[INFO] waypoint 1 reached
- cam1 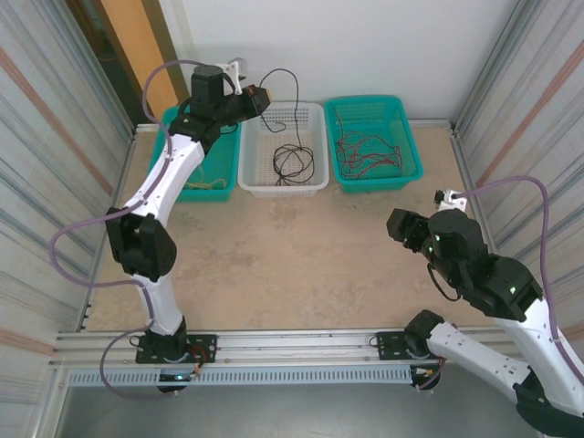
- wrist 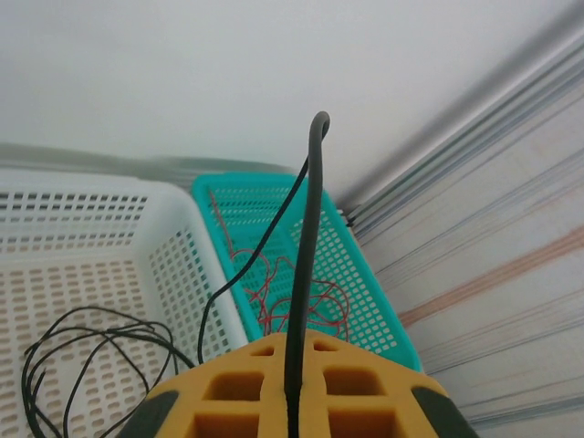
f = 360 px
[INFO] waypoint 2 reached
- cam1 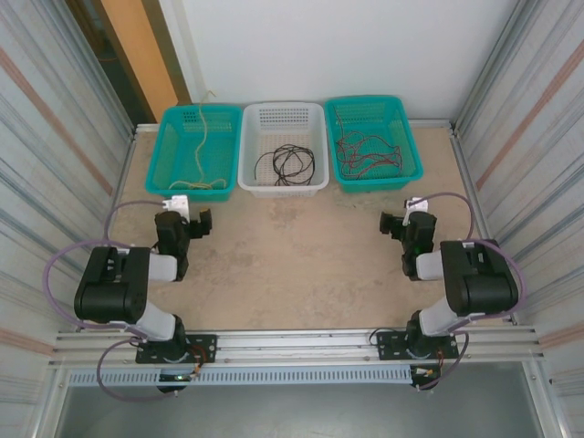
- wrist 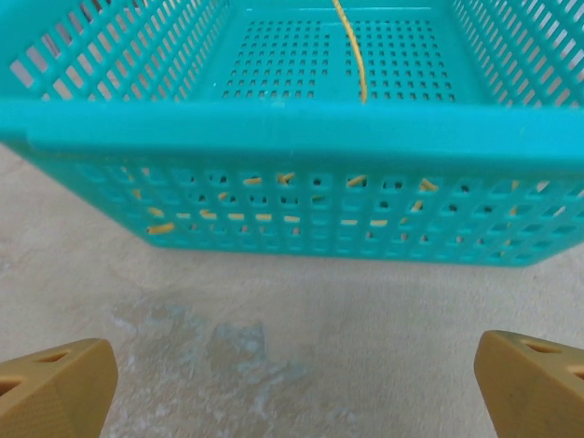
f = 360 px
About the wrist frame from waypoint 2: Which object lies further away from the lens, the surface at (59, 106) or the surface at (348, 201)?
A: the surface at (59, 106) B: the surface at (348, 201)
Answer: B
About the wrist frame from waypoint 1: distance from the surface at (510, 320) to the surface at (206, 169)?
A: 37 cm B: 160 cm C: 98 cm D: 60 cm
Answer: D
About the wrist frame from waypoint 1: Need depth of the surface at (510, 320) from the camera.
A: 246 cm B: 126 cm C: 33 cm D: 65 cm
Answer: D
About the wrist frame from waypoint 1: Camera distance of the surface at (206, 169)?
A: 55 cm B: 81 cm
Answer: A
